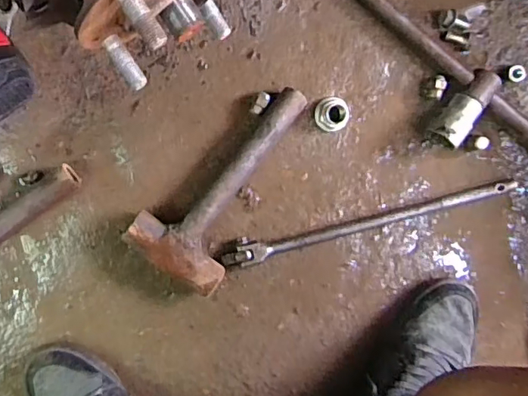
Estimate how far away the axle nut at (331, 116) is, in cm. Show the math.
Edges: (313, 114), (350, 114)
True span across the view: about 4.4 cm
Apparent span = 350 - 313 = 37 px
Focal length: about 510 px
Distance from the camera = focal length * true span / apparent span = 510 * 4.4 / 37 = 60.6 cm
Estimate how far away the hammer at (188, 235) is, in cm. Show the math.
Edges: (291, 87), (166, 274)
True span across the view: about 26.7 cm
Apparent span = sqrt((291 - 166)^2 + (274 - 87)^2) = 225 px
Distance from the camera = focal length * true span / apparent span = 510 * 26.7 / 225 = 60.5 cm
